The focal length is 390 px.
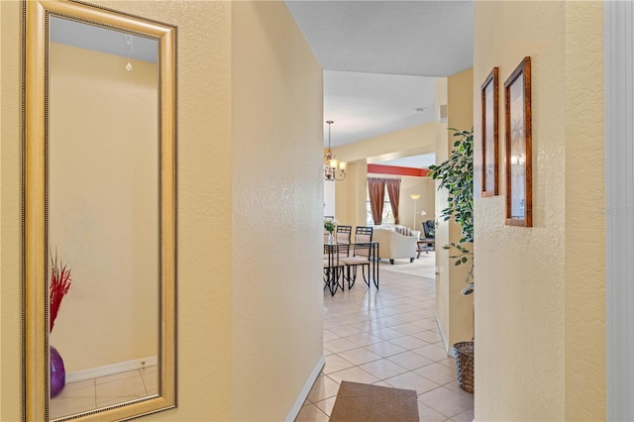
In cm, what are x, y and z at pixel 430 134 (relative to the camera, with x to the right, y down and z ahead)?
(206, -139, 703)

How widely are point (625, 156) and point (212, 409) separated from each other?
157cm

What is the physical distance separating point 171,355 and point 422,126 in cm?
657

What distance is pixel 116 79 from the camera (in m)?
1.43

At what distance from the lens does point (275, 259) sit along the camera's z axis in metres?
2.06

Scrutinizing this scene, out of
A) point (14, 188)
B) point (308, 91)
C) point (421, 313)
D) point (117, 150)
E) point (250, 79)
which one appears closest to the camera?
point (14, 188)

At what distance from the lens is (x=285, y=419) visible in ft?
7.26

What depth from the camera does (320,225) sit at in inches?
123

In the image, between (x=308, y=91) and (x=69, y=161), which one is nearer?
(x=69, y=161)

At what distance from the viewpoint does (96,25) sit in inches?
53.4

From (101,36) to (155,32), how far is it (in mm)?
180

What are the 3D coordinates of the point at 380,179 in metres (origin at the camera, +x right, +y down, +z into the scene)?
(2.23, -1.09, 13.52)

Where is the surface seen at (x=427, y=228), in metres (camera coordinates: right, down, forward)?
(3.64, 0.57, 12.78)

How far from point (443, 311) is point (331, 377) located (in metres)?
1.51

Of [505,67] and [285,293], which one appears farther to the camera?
[285,293]

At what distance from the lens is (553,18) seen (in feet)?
3.47

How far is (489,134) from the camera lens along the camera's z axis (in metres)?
1.72

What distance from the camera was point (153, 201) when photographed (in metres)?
1.45

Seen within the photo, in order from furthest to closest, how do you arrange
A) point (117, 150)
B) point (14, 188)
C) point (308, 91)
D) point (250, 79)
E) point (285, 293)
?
point (308, 91), point (285, 293), point (250, 79), point (117, 150), point (14, 188)

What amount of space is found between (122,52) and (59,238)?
70cm

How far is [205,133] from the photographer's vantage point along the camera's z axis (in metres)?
1.49

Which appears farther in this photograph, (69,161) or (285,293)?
(285,293)

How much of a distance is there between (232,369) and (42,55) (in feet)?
4.25
